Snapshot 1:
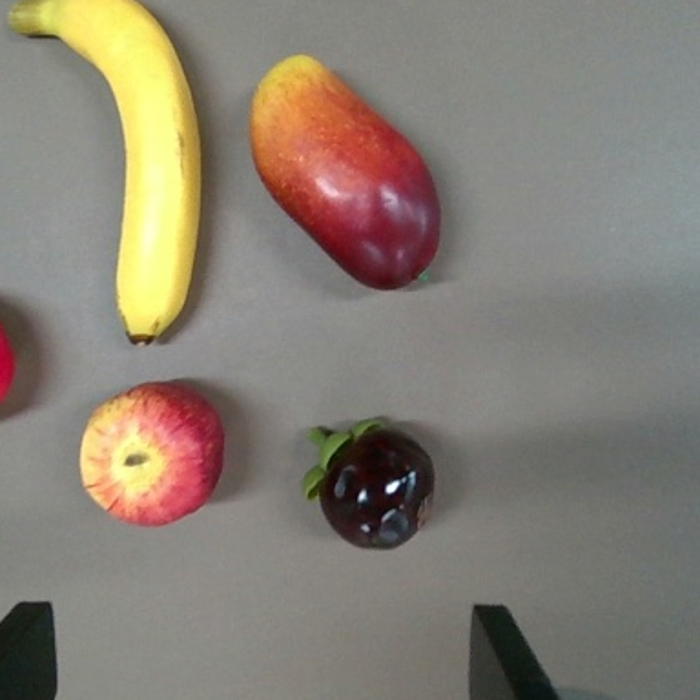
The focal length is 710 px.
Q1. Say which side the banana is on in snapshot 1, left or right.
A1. Left

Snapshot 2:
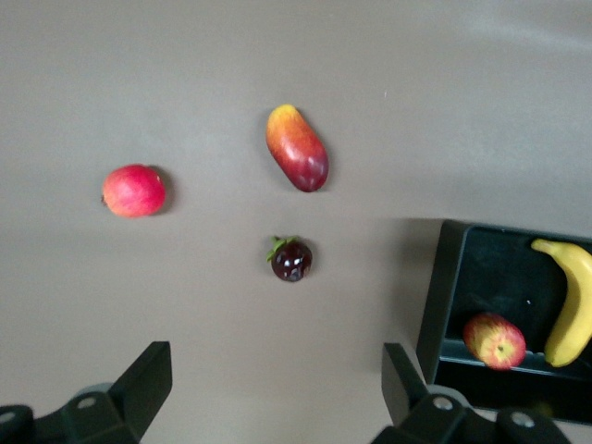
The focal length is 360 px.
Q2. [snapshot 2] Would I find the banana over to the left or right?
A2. Right

